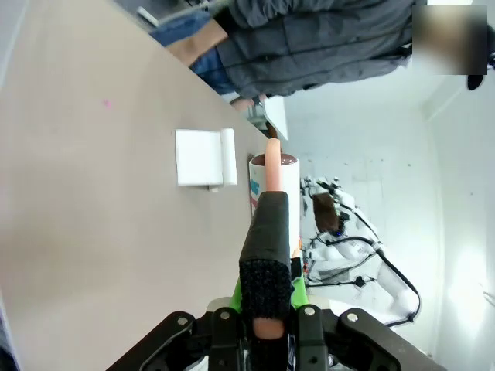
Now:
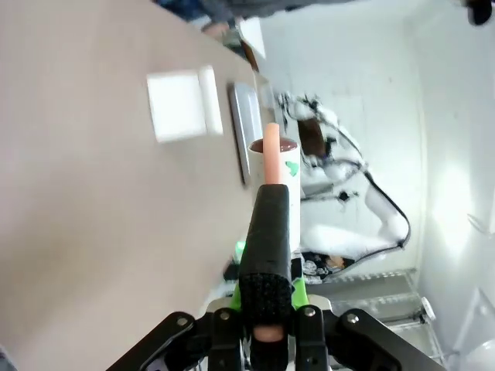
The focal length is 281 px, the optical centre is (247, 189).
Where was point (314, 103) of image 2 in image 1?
[333, 186]
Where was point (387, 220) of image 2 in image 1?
[397, 295]
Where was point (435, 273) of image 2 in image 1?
[450, 355]
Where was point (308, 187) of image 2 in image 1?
[325, 272]
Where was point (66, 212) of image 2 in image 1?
[89, 212]
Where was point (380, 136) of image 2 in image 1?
[398, 222]
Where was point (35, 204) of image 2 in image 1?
[66, 195]
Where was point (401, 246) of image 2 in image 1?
[411, 320]
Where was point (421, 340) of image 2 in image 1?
out of view
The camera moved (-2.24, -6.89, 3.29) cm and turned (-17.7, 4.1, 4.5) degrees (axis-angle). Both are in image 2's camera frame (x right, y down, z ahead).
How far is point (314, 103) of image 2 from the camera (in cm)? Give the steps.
Match in image 1: (333, 186)
Lens distortion: too large to triangulate
Depth ≈ 213.1 cm
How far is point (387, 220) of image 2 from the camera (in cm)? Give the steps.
Match in image 1: (397, 295)
Lens distortion: too large to triangulate
Depth ≈ 105.0 cm
